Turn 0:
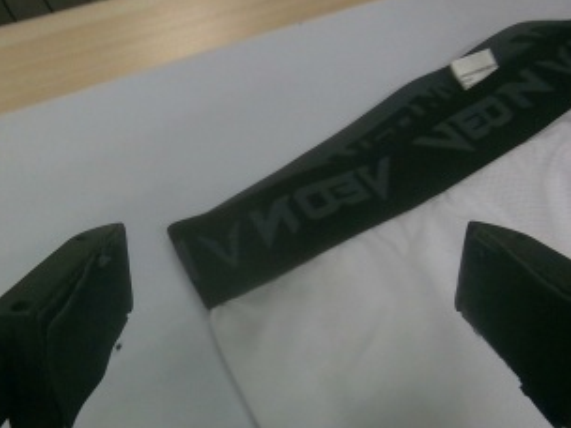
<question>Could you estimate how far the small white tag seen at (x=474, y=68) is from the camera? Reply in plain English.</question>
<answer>Roughly 20.3 centimetres.</answer>
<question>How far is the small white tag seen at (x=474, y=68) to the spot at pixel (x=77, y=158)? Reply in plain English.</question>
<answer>Roughly 18.8 centimetres in a straight line.</answer>
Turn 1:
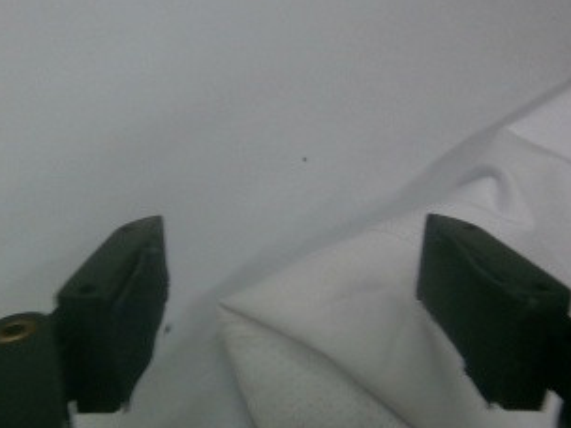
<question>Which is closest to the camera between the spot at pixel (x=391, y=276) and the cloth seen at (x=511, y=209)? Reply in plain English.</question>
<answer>Looks like the spot at pixel (x=391, y=276).</answer>
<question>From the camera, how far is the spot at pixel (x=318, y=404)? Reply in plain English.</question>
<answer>About 9.6 centimetres from the camera.</answer>
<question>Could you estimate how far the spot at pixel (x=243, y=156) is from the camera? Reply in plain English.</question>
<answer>Around 16.6 centimetres.</answer>
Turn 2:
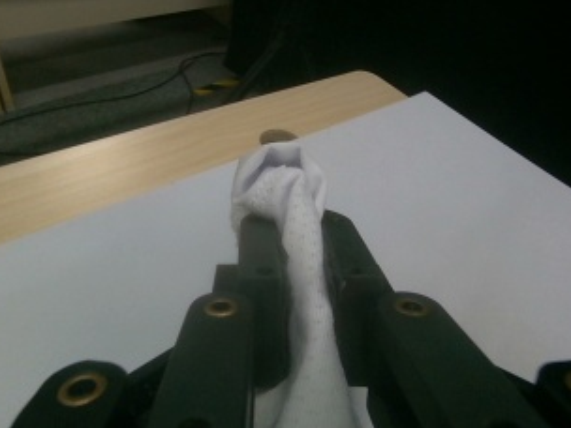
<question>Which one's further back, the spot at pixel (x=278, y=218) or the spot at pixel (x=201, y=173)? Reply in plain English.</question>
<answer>Probably the spot at pixel (x=201, y=173).</answer>
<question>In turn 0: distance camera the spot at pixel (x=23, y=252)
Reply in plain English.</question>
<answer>Roughly 14.0 centimetres.</answer>
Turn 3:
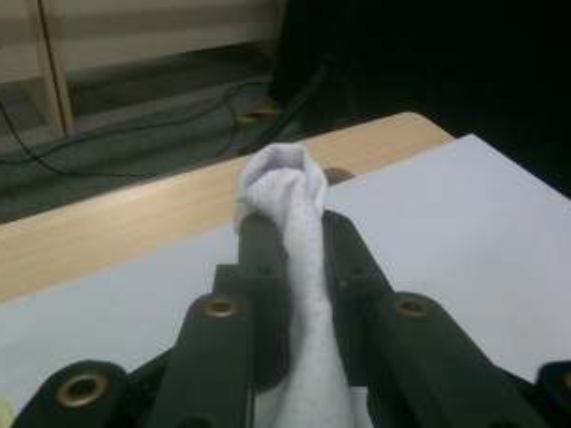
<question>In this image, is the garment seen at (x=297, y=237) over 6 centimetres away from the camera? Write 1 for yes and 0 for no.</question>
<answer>1</answer>
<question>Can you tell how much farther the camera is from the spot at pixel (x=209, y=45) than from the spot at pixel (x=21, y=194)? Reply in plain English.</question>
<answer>Depth difference is 40.1 centimetres.</answer>
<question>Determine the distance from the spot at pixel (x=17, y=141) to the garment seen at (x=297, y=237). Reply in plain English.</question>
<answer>approx 152.5 centimetres</answer>
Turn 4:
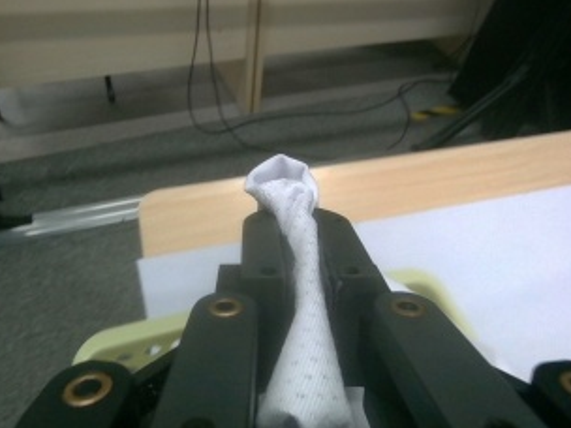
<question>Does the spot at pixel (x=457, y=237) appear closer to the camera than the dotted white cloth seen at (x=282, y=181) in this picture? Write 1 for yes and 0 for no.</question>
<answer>0</answer>
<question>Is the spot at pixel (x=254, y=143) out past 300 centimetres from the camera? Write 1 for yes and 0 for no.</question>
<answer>0</answer>
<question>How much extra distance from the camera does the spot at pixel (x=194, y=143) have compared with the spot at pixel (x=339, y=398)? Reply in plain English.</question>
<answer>It's 136.9 centimetres farther away.</answer>
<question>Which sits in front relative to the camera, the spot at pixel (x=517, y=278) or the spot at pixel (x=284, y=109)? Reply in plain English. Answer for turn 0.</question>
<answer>Going with the spot at pixel (x=517, y=278).</answer>
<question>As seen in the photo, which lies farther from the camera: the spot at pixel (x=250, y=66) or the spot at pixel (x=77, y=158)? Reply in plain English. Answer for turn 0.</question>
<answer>The spot at pixel (x=250, y=66) is the farther one.</answer>
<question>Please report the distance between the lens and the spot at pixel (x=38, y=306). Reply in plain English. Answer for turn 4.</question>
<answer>That's 96.7 centimetres.</answer>
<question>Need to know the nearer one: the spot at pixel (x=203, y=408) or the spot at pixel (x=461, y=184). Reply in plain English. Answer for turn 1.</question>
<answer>The spot at pixel (x=203, y=408) is the nearer one.</answer>
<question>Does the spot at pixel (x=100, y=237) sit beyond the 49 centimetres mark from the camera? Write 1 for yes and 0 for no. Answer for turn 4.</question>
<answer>1</answer>
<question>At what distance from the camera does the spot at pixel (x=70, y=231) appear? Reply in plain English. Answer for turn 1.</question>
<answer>Around 13.9 centimetres.</answer>
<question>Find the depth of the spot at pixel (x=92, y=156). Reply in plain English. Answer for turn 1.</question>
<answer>Roughly 15.6 centimetres.</answer>
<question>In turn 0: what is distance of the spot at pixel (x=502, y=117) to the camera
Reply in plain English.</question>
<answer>Looks like 19.1 centimetres.</answer>
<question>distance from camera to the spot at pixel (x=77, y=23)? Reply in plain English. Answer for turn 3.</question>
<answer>I'd say 119.0 centimetres.</answer>
